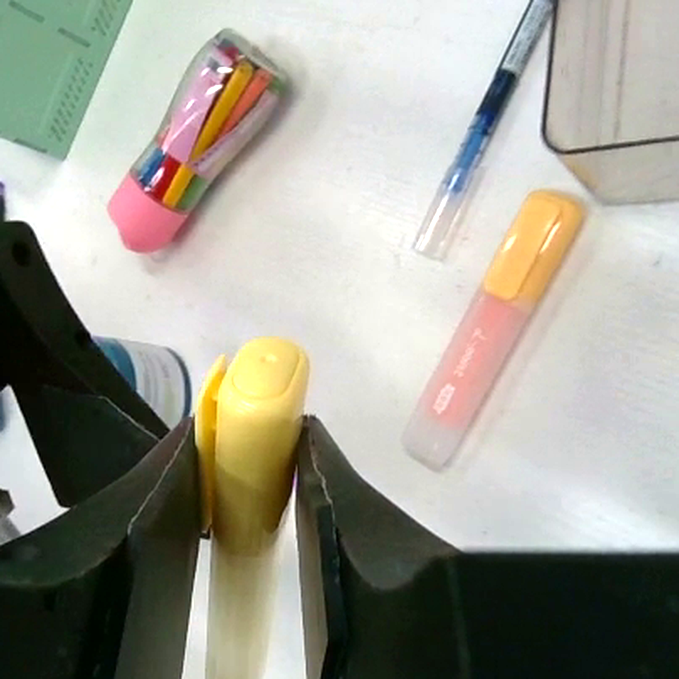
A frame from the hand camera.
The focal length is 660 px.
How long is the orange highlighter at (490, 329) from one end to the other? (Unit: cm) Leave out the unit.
12.2
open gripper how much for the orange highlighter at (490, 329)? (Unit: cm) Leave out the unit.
2.5
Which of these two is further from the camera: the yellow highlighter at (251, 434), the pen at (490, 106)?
pen
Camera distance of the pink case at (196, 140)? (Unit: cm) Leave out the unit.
35.0
